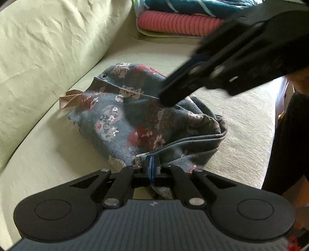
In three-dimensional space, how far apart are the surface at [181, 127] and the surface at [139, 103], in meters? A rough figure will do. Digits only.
0.08

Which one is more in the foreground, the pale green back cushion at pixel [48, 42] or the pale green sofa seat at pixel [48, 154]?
pale green sofa seat

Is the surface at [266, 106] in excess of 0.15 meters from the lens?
yes

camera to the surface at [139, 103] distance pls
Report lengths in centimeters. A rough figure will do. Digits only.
22

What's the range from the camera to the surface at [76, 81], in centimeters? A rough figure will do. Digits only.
46

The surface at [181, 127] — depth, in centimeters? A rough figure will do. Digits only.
18

